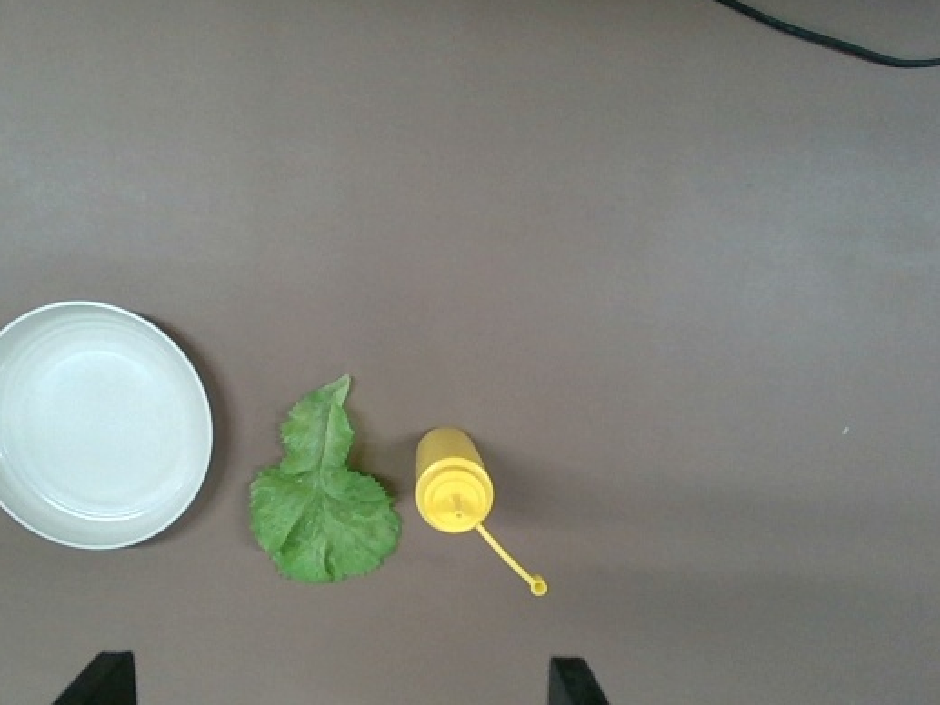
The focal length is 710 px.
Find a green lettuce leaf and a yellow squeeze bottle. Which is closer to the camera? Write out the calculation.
Green lettuce leaf: pixel (324, 518), depth ≈ 56.8 cm
Yellow squeeze bottle: pixel (453, 486), depth ≈ 42.0 cm
Depths: 42.0 < 56.8
Answer: yellow squeeze bottle
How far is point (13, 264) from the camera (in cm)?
55.9
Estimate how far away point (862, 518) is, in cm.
56.5
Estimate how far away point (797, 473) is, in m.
0.561
